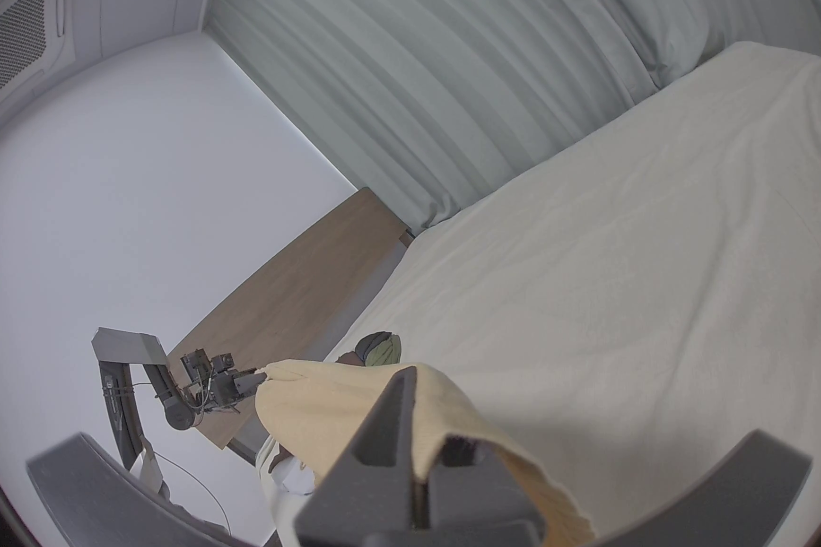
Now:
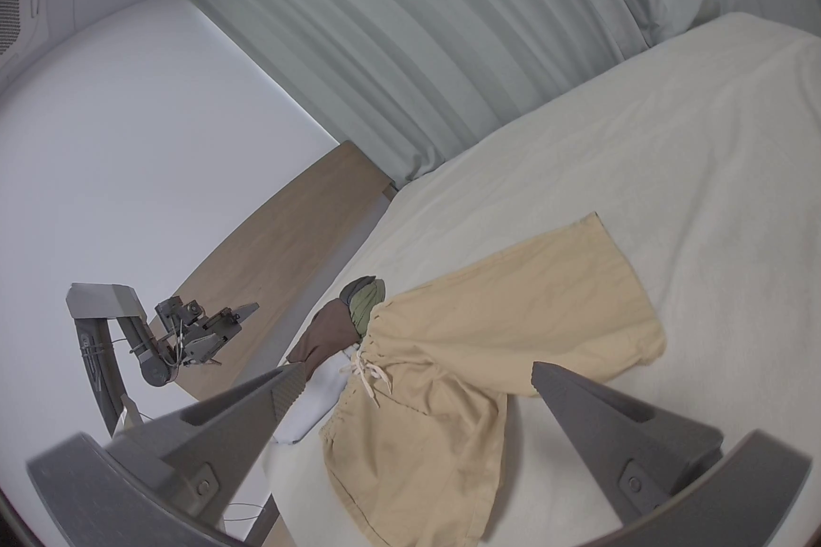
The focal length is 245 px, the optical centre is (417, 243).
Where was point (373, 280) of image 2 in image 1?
[389, 336]
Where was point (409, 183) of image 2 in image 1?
[424, 231]
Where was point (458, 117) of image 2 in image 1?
[472, 166]
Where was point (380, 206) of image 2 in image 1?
[396, 254]
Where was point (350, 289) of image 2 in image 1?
[366, 343]
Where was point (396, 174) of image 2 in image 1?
[412, 221]
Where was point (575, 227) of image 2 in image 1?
[590, 302]
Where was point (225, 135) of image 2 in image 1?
[247, 179]
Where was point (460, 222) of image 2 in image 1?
[476, 282]
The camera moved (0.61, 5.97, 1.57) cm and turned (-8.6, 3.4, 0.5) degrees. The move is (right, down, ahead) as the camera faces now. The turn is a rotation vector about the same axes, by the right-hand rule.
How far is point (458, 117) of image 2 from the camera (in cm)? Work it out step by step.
In image 1: (472, 166)
Lens distortion: too large to triangulate
Depth by eye ≈ 112.3 cm
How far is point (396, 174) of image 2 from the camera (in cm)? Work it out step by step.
In image 1: (412, 221)
Lens distortion: small
Corrected for the turn = (412, 221) rotated by (8.6, -3.4, -0.5) degrees = (397, 183)
Disparity in y = 183 - 174 = 9 px, too small to triangulate
Depth by eye ≈ 145.1 cm
